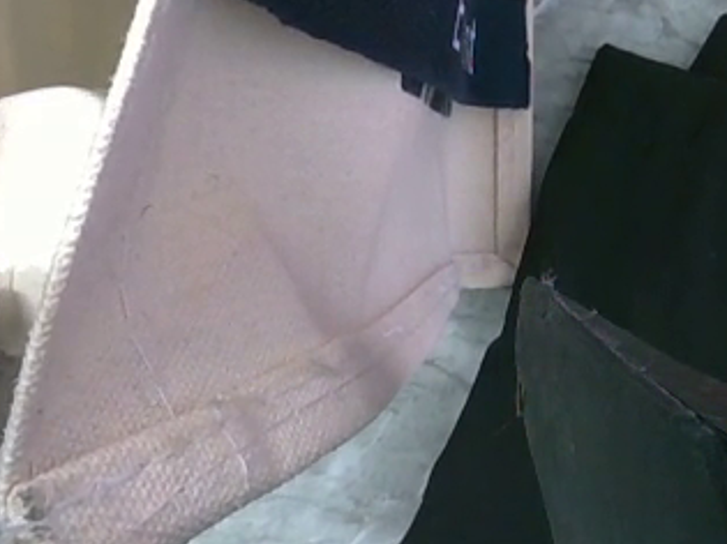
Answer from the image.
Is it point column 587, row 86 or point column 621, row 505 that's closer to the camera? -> point column 621, row 505
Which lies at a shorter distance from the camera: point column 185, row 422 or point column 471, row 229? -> point column 185, row 422
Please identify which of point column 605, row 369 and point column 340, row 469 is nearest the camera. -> point column 605, row 369
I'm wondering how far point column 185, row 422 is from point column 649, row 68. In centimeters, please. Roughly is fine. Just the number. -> 23
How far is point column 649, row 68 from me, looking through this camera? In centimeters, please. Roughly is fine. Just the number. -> 30
